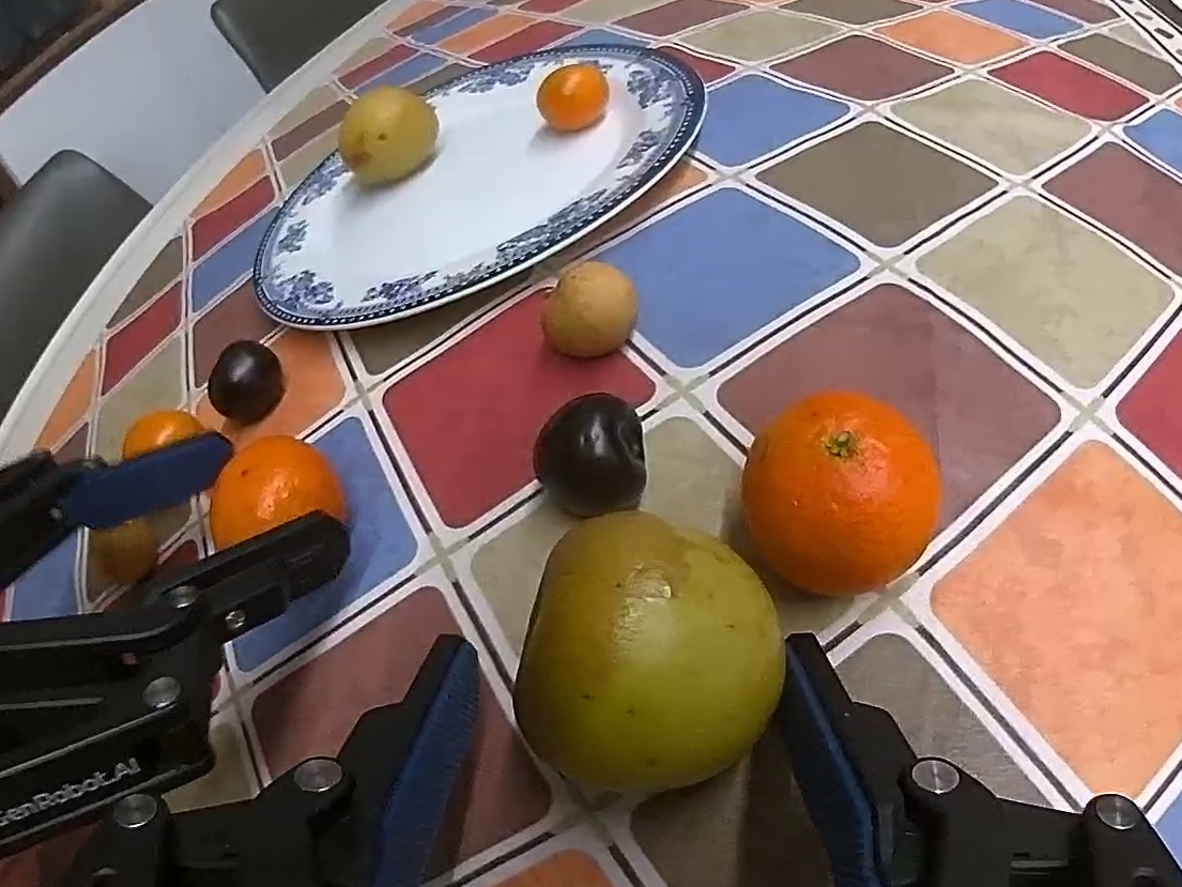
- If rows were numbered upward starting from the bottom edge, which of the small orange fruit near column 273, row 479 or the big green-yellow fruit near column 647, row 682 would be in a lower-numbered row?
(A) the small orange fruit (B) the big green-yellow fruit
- (B) the big green-yellow fruit
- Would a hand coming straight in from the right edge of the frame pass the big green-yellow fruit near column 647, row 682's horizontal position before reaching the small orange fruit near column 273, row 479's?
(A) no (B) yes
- (B) yes
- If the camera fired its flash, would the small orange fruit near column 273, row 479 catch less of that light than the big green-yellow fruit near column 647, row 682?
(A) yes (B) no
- (A) yes
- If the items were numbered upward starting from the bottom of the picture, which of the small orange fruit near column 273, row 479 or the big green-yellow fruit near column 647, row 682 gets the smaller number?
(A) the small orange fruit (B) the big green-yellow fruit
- (B) the big green-yellow fruit
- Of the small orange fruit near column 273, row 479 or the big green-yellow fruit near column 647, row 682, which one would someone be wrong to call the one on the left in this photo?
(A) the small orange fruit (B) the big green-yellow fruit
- (B) the big green-yellow fruit
